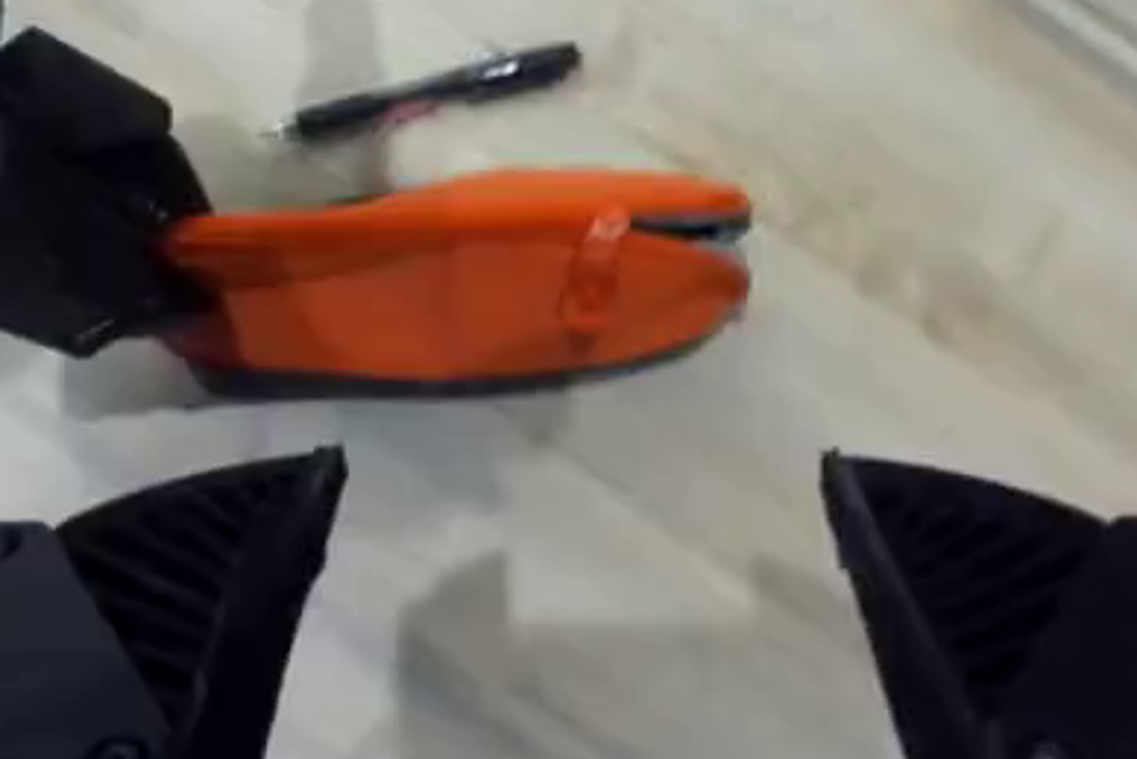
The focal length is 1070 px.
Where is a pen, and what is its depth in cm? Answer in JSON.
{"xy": [438, 92], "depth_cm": 46.9}
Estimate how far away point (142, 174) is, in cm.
35.9
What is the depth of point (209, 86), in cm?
46.8
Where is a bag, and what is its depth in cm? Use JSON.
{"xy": [458, 276], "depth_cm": 37.6}
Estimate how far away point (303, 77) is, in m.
0.472
